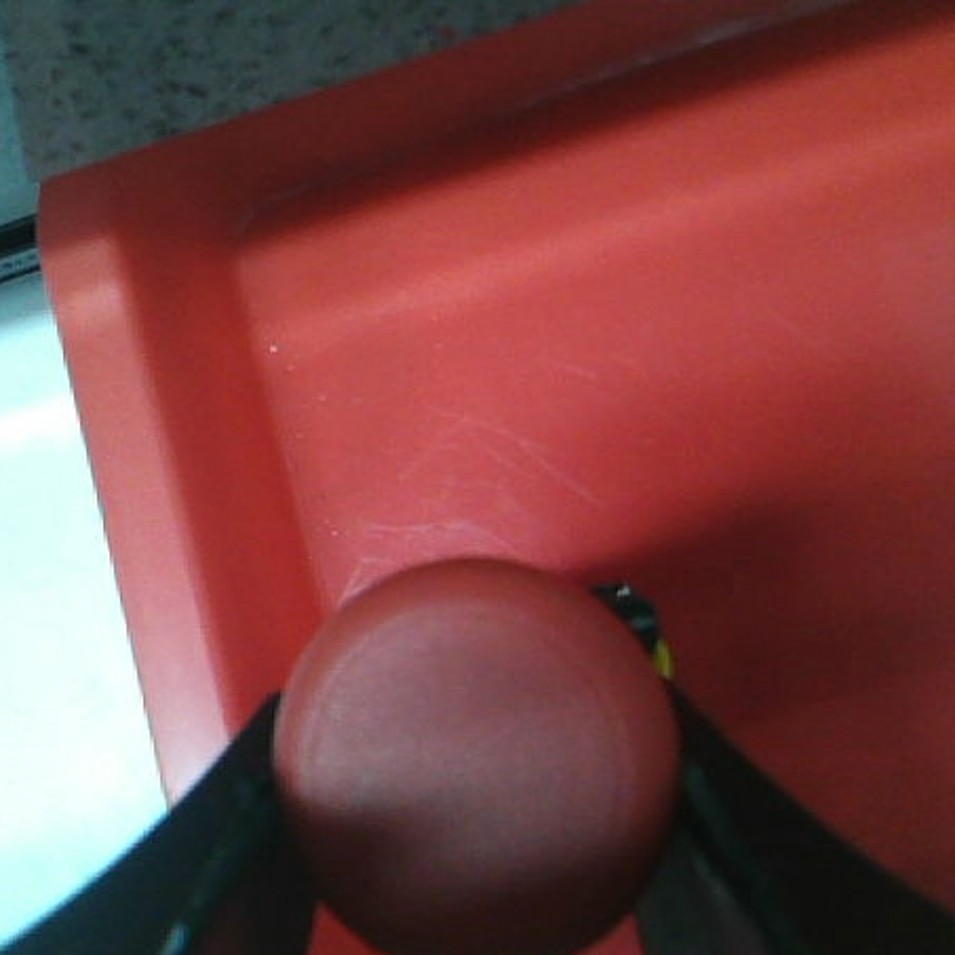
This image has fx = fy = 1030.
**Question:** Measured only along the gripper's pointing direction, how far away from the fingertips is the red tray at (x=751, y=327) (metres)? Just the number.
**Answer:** 0.067

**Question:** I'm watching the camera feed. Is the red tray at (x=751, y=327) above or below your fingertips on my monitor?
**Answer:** above

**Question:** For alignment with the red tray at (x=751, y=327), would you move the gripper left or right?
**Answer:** right

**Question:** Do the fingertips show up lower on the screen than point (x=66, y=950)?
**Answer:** no

